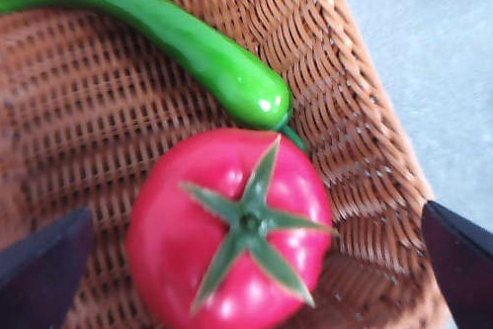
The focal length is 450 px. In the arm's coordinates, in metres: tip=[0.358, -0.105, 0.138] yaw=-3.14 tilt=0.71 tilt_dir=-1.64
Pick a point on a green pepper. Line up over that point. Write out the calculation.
Green pepper: at (184, 39)
Spot straight below the gripper: (256, 227)
Error right in the picture ≈ -0.033 m
Error up in the picture ≈ 0.089 m
Picture right, in the arm's axes = (cos(yaw), sin(yaw)) = (cos(-3.14), sin(-3.14)) = (-1.000, -0.002)
Picture up, in the arm's axes = (-sin(yaw), cos(yaw)) = (0.002, -1.000)
Move = error right × picture right + error up × picture up = -0.033 × (-1.000, -0.002) + 0.089 × (0.002, -1.000) = (0.033, -0.089) m
Goal = tip + move = (0.358, -0.105) + (0.033, -0.089) = (0.391, -0.194) m
Length of the move = √(0.033² + (-0.089)²) = 0.095 m
Lined up before the move (within 0.02 m)? 0.095 ≥ 0.02, so no
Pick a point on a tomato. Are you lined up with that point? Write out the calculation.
Tomato: at (229, 237)
Spot straight below the gripper: (256, 227)
Error right in the picture ≈ -0.010 m
Error up in the picture ≈ -0.004 m
Picture right, in the arm's axes = (cos(yaw), sin(yaw)) = (cos(-3.14), sin(-3.14)) = (-1.000, -0.002)
Picture up, in the arm's axes = (-sin(yaw), cos(yaw)) = (0.002, -1.000)
Move = error right × picture right + error up × picture up = -0.010 × (-1.000, -0.002) + (-0.004) × (0.002, -1.000) = (0.010, 0.004) m
Goal = tip + move = (0.358, -0.105) + (0.010, 0.004) = (0.368, -0.101) m
Length of the move = √(0.010² + 0.004²) = 0.011 m
Lined up (within 0.02 m)? 0.011 < 0.02, so yes
